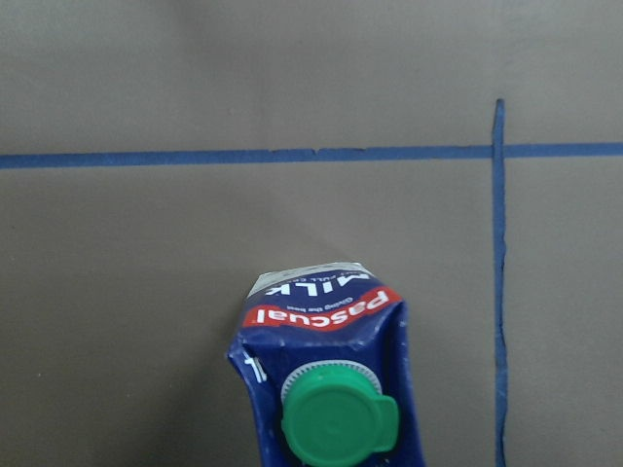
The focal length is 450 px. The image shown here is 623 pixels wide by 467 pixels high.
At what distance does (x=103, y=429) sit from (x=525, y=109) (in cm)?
39.5

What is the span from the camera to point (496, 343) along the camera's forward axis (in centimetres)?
33.8

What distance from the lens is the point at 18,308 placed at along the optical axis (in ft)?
1.100

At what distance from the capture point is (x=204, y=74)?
33.0 centimetres

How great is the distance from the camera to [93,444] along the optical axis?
34.0cm

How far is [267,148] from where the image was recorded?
33.3 cm

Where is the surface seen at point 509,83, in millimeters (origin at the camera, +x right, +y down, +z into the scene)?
(146, -113, 334)

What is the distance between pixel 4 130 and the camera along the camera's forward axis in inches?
13.02

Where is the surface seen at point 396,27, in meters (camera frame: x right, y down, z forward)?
(0.062, -0.152, 0.330)

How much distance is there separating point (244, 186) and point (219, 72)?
0.084m

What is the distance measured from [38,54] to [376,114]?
0.820 feet

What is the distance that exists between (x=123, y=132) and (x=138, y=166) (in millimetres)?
27

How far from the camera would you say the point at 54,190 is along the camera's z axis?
334mm

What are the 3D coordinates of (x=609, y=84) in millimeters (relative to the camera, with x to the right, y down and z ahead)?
(223, -114, 337)

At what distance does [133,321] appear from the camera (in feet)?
1.111

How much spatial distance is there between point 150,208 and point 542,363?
31.6 centimetres

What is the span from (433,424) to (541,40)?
11.74 inches

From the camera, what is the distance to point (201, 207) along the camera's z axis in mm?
337
